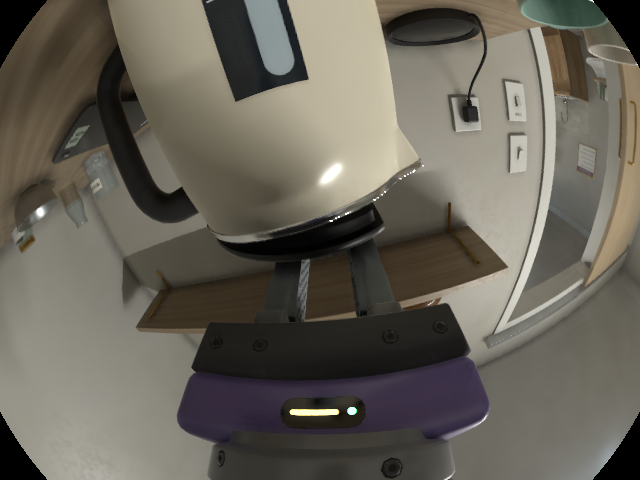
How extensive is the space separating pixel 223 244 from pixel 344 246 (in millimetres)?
61

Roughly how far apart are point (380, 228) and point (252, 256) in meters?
0.060

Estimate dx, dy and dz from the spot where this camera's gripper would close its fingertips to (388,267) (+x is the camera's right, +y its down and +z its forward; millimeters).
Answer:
(156, 82, 327)

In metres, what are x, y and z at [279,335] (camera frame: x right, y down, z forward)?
(-0.012, 0.028, 0.059)

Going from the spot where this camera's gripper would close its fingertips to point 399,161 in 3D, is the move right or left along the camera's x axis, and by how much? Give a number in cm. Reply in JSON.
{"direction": "right", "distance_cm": 3.6}

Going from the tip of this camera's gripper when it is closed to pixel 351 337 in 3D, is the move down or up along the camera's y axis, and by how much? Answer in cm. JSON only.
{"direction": "down", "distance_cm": 4.4}

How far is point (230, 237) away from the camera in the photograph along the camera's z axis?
0.298 ft

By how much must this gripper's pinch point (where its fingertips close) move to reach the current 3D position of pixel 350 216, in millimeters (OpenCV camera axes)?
(9, 7, -68)

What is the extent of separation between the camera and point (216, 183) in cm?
7.1

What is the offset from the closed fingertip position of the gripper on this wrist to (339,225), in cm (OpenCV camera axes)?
(0.3, 1.1, -7.4)

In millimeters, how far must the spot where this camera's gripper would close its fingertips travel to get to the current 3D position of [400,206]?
400

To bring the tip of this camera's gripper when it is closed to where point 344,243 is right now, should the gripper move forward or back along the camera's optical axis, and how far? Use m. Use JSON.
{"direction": "back", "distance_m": 0.076}

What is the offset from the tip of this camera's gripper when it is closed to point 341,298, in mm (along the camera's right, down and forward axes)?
(41, 142, 287)

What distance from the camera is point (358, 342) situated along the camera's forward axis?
0.054 metres

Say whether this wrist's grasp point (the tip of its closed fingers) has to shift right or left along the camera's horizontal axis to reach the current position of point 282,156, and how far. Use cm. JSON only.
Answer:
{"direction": "left", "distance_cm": 1.7}

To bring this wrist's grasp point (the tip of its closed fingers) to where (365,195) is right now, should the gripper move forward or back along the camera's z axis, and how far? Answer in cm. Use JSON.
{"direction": "back", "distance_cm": 8.1}

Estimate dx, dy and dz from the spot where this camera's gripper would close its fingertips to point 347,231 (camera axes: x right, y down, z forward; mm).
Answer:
(7, 14, -71)

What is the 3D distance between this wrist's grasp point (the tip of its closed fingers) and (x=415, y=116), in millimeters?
398

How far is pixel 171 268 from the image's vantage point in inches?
24.79
